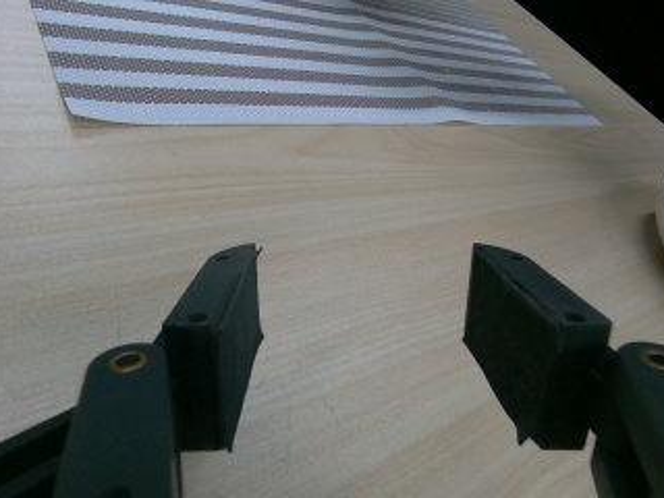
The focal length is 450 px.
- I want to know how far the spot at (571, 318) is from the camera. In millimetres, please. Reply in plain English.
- The picture puts the spot at (571, 318) at a depth of 72 millimeters.
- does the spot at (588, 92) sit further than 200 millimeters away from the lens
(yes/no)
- yes
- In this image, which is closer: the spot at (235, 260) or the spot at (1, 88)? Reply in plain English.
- Looking at the spot at (235, 260) and the spot at (1, 88), what sits nearer the lens is the spot at (235, 260).
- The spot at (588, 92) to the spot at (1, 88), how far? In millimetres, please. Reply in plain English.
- The straight-line distance between the spot at (588, 92) and the spot at (1, 88) is 516 millimeters.
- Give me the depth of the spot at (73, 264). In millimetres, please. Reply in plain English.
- Along the camera's viewing axis, the spot at (73, 264) is 133 millimeters out.
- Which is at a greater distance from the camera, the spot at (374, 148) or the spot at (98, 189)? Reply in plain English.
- Comparing the spot at (374, 148) with the spot at (98, 189), the object at greater depth is the spot at (374, 148).
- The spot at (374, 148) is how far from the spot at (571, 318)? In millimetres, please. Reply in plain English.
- The distance separating the spot at (571, 318) and the spot at (374, 148) is roughly 180 millimeters.
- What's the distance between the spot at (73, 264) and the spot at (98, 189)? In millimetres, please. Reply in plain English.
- From the spot at (73, 264) to the spot at (98, 189) it is 32 millimeters.
